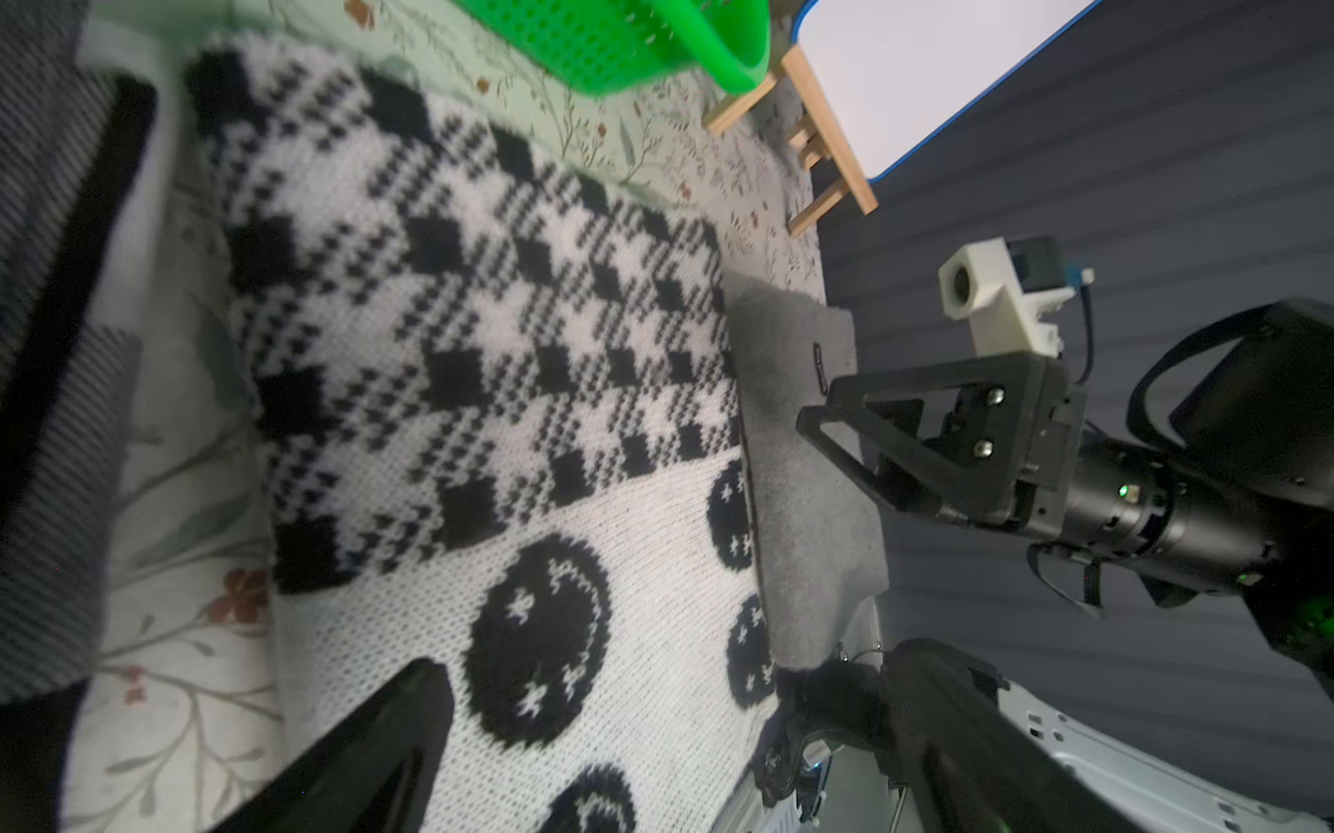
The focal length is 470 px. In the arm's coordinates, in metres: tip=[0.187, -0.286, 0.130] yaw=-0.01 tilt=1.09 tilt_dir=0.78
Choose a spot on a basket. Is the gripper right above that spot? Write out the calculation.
Basket: pixel (608, 44)
Where the gripper would land: (464, 630)
Gap right in the picture ~ 0.046 m
Gap up in the picture ~ 0.236 m
Picture right, in the arm's axes = (cos(yaw), sin(yaw)) = (cos(-0.01), sin(-0.01)) = (1.000, -0.010)
Picture up, in the arm's axes = (-sin(yaw), cos(yaw)) = (0.010, 1.000)
Move = gap right * picture right + gap up * picture up = 0.046 * (1.000, -0.010) + 0.236 * (0.010, 1.000) = (0.048, 0.236) m
New position = tip + move = (0.187, -0.286) + (0.048, 0.236) = (0.235, -0.050) m
Distance to move = sqrt(0.048**2 + 0.236**2) = 0.241 m
Lined up (within 0.02 m)? 0.241 >= 0.02, so no
